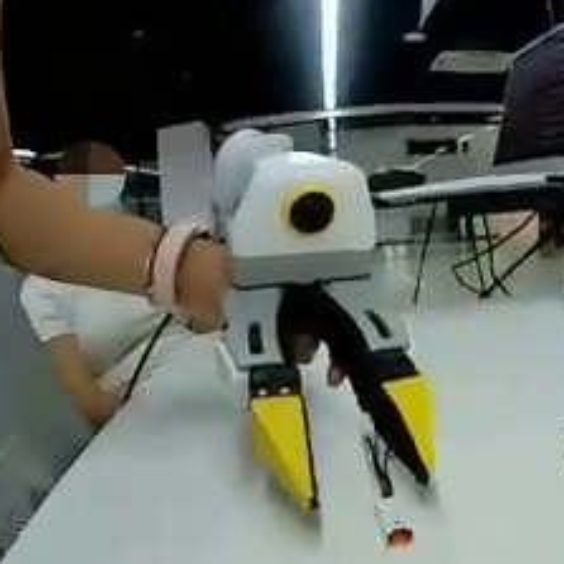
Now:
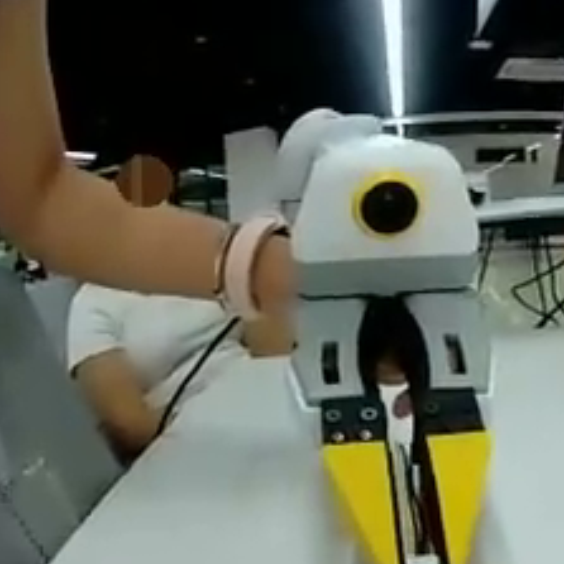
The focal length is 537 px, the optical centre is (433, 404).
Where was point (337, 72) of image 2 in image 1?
[274, 65]
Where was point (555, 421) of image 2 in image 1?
[511, 370]
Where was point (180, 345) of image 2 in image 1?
[132, 329]
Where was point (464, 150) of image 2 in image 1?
[394, 143]
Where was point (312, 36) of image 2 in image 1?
[249, 29]
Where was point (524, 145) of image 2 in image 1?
[456, 137]
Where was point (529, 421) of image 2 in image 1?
[487, 371]
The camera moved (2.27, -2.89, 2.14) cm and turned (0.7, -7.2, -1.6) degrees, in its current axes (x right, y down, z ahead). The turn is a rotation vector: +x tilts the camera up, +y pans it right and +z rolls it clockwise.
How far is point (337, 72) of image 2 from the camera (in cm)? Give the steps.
Same point in image 1: (274, 65)
Lens distortion: too large to triangulate
Depth by eye ≈ 435.0 cm
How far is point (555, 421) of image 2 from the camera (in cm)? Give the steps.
Same point in image 1: (511, 370)
Lens distortion: small
With the camera's turn undone = (511, 370) rotated by (-0.7, 7.2, 1.6) degrees = (582, 379)
Disparity in y = 379 - 421 = -42 px
Pixels from centre = 379 - 404 = -25 px
Depth = (focal length * move down - pixels from centre * move ahead) / disparity = (537 * (-2.89) - (-25) * 2.14) / (-42) = (-1551.93 - (-53.5)) / (-42) = -1498.43 / (-42) = 35.7 cm
